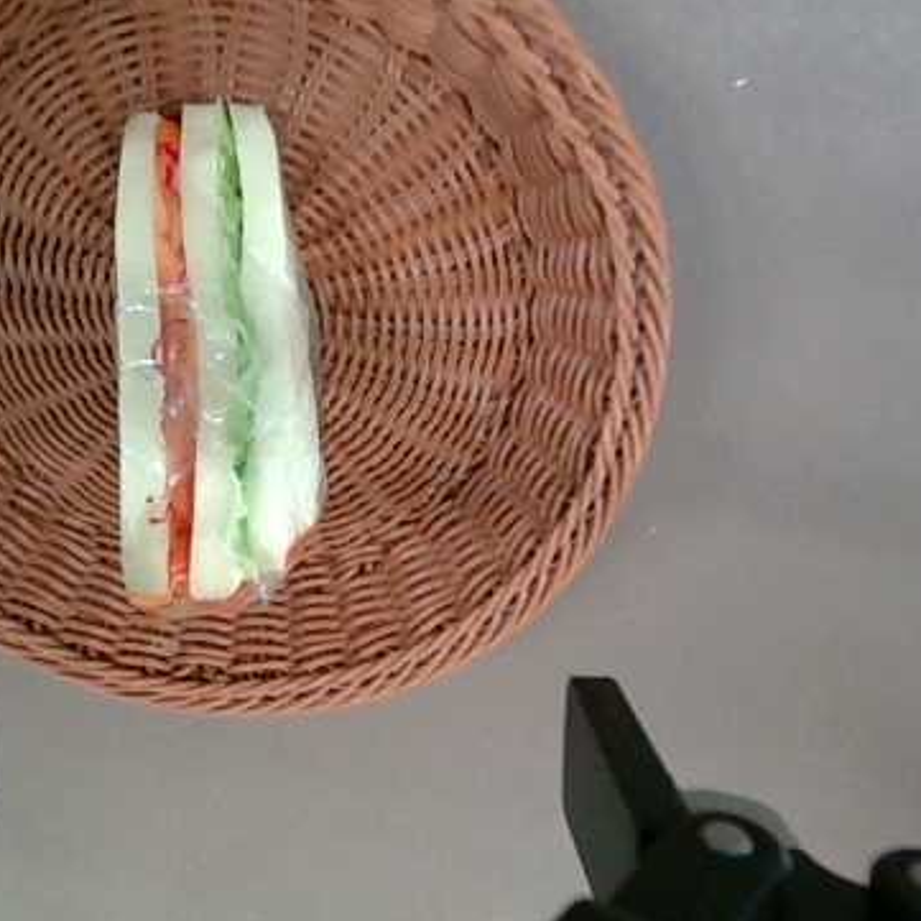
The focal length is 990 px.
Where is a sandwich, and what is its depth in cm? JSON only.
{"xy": [223, 475], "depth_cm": 26.6}
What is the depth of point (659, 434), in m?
0.37
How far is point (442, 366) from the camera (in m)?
0.35
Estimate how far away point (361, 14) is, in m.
0.31
